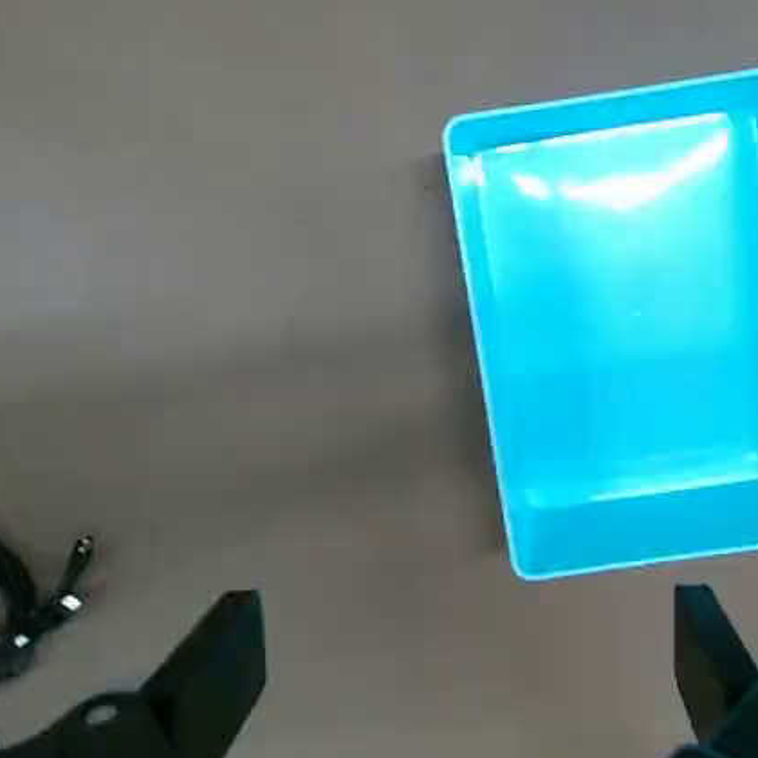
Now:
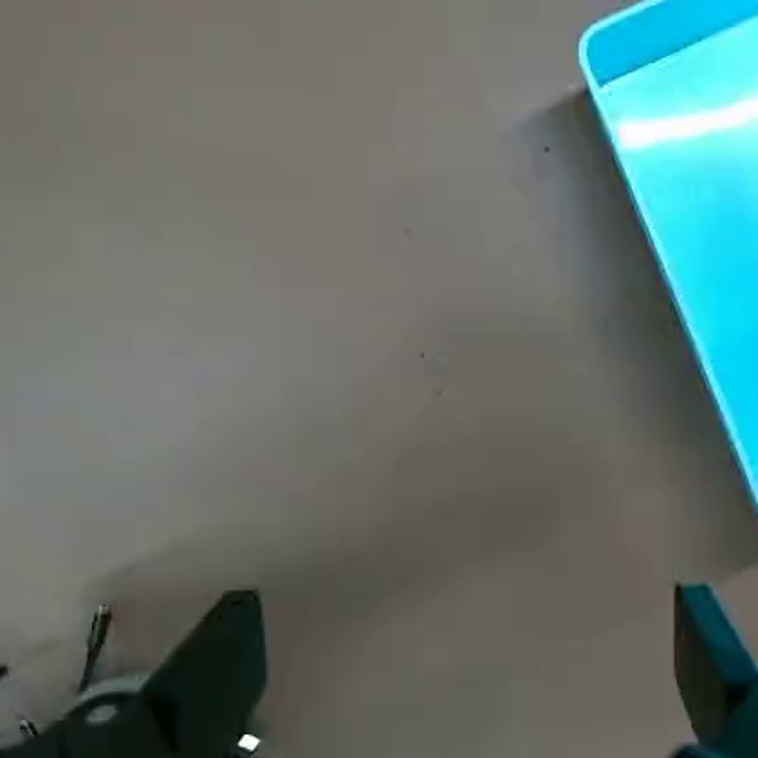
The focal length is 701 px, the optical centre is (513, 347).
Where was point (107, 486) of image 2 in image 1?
out of view
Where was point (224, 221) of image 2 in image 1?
[151, 172]
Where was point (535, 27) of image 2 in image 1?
[438, 88]
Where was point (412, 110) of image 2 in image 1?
[326, 126]
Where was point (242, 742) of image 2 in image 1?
[67, 603]
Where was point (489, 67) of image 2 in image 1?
[396, 109]
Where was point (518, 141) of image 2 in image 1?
[405, 173]
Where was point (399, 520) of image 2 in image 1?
[241, 450]
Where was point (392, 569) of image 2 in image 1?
[226, 488]
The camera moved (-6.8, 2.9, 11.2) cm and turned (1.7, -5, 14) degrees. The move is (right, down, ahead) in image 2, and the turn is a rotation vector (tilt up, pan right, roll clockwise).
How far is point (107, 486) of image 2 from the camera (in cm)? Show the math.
In image 1: out of view, so can't triangulate
Depth ≈ 49.7 cm
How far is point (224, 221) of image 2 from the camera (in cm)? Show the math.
In image 1: (151, 172)
Lens distortion: small
Without the rotation = (151, 172) rotated by (-1.7, 5, -14) degrees = (199, 281)
Shift in y = 281 − 221 = 60 px
Pixels from centre = 281 − 347 = -66 px
Depth = (focal length × move down − pixels from centre × move ahead) ÷ shift = (701 × 2.9 − (-66) × 11.2) ÷ 60 = (2032.9 − (-739.2)) ÷ 60 = 2772.1 ÷ 60 = 46.2 cm
